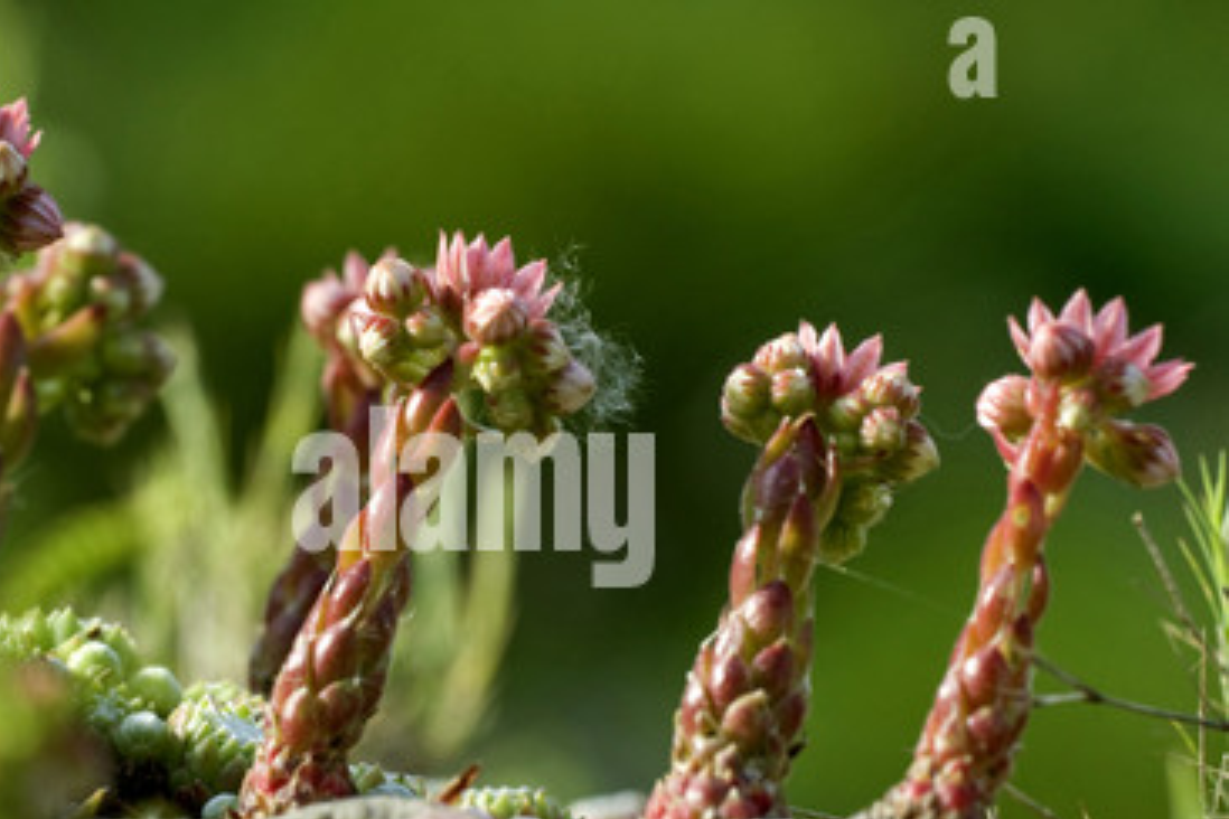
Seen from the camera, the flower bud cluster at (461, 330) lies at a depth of 49.8 cm.
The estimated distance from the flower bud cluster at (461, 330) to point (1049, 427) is 8.7 cm.
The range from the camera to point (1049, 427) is 48.8 cm.
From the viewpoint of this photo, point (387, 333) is 49.3 cm away.
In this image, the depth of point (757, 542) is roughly 49.2 cm.
